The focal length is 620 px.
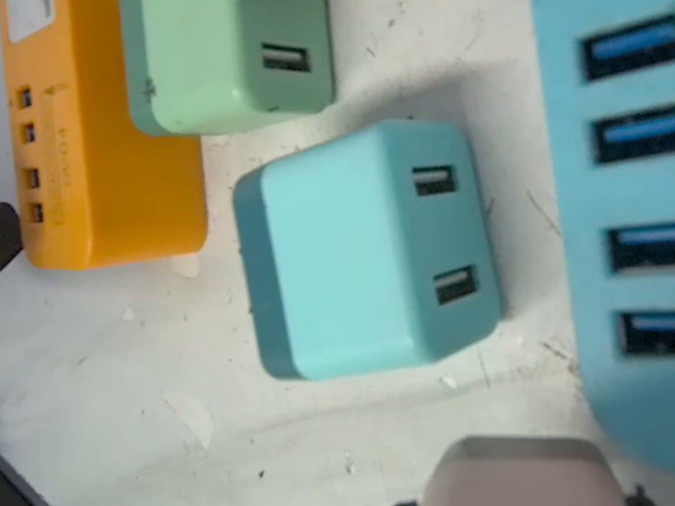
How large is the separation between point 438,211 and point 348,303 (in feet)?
0.07

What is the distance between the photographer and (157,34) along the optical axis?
0.15 metres

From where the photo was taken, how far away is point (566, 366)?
113 millimetres

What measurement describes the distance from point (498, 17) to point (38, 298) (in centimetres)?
25.9

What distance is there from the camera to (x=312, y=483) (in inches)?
7.03

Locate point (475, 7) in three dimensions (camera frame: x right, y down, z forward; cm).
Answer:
(2.7, -4.5, 11.7)

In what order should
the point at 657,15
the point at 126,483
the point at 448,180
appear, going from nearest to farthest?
the point at 657,15 → the point at 448,180 → the point at 126,483

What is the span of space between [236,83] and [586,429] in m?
0.10

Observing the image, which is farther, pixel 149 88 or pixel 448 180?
pixel 149 88

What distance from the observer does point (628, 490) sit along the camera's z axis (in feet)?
0.35

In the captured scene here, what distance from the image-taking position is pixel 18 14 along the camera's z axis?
0.20 m

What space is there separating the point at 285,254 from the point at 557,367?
55 millimetres

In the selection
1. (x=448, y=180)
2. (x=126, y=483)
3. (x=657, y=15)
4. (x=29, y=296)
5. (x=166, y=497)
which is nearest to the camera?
(x=657, y=15)

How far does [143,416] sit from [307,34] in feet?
0.51

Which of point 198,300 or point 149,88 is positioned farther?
point 198,300

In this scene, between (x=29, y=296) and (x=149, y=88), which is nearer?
(x=149, y=88)

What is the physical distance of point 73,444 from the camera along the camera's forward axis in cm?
30.4

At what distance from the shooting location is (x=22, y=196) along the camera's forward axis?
219 mm

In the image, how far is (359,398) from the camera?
0.16m

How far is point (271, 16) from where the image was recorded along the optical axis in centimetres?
14.0

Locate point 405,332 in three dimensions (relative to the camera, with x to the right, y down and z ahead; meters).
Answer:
(0.012, 0.012, 0.108)

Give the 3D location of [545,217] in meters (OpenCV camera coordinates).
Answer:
(0.039, -0.006, 0.112)

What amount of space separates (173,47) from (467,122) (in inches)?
2.67
